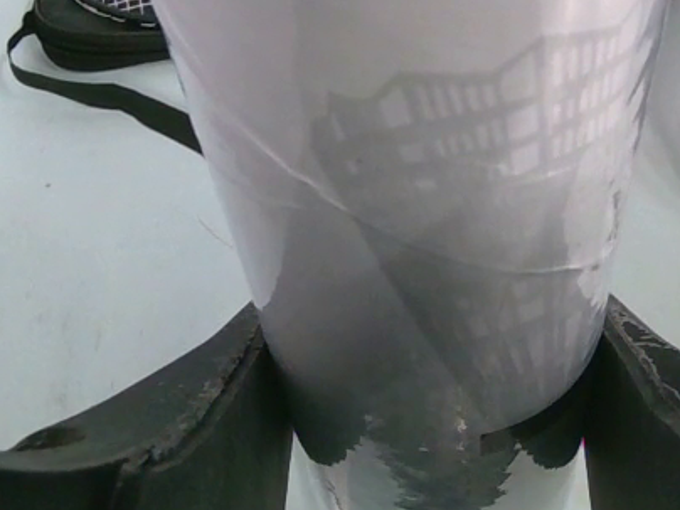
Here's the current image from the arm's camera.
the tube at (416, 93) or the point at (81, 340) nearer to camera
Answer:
the tube at (416, 93)
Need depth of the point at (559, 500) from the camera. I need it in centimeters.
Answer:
13.5 cm
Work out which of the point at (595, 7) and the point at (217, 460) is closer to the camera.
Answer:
the point at (595, 7)
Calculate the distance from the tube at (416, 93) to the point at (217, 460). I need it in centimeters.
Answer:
4.8 cm
